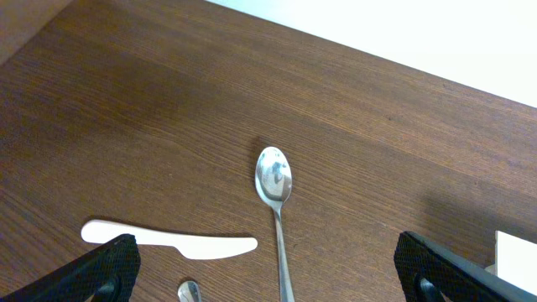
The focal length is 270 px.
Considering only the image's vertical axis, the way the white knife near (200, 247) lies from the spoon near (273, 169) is down.
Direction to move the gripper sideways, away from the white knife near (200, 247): right.
